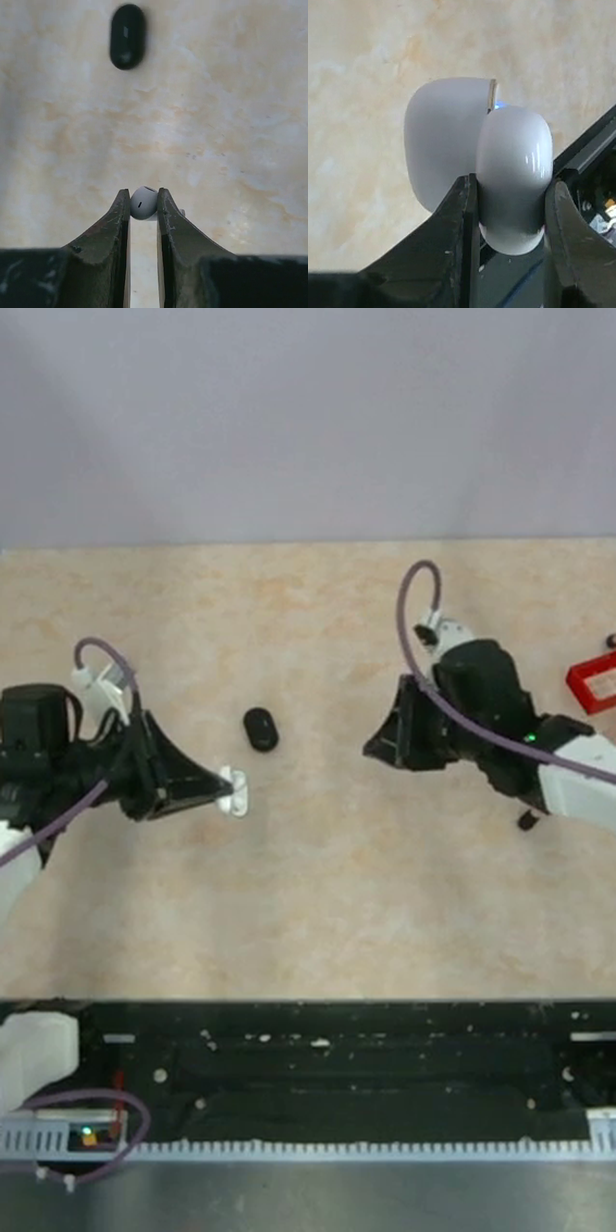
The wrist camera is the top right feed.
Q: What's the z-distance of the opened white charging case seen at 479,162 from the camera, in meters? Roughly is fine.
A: 0.13 m
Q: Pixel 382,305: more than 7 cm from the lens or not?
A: no
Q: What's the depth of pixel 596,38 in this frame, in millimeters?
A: 587 mm
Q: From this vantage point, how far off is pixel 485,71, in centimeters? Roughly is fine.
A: 42 cm
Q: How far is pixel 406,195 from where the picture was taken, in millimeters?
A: 366 mm
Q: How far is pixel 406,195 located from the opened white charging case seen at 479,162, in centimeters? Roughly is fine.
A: 24 cm
